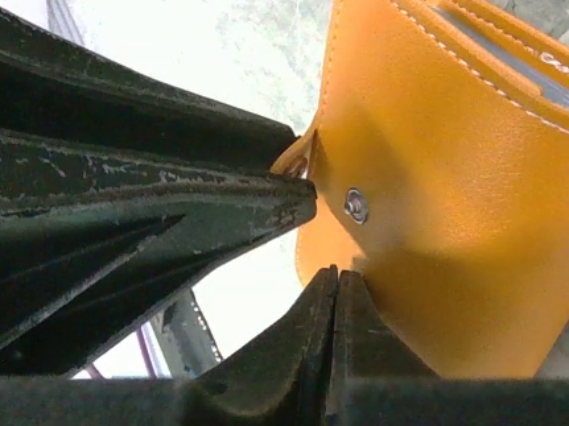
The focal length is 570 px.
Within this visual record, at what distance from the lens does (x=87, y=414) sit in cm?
3.4

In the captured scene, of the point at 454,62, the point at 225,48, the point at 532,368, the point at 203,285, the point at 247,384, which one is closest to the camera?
the point at 247,384

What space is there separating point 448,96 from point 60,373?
104 millimetres

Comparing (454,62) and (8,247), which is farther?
(8,247)

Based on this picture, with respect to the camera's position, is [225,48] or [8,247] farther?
[225,48]

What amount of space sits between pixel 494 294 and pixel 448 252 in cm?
1.2

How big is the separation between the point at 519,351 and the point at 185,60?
0.241m

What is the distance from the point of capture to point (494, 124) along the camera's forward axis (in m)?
0.092

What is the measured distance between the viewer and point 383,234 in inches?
5.07

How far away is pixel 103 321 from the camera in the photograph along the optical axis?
0.139 meters

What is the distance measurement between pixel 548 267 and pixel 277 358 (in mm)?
50

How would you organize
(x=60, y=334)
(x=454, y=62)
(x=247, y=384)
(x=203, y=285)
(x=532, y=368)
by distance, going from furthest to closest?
1. (x=203, y=285)
2. (x=60, y=334)
3. (x=532, y=368)
4. (x=454, y=62)
5. (x=247, y=384)

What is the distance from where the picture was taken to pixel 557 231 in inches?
3.63

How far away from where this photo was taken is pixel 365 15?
0.115m

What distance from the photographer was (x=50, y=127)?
4.79 inches

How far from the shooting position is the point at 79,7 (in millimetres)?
527

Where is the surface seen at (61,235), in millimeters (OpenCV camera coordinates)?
(-43, 4, 119)

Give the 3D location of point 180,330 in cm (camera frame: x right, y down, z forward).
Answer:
(-7.4, 8.5, 43.0)

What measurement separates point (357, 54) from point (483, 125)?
0.121ft

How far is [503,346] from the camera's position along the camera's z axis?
11.2 cm

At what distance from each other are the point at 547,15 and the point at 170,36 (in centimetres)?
24.7

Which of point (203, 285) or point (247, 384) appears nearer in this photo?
point (247, 384)

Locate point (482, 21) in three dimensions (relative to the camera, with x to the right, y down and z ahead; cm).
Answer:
(4.1, -3.9, 11.3)
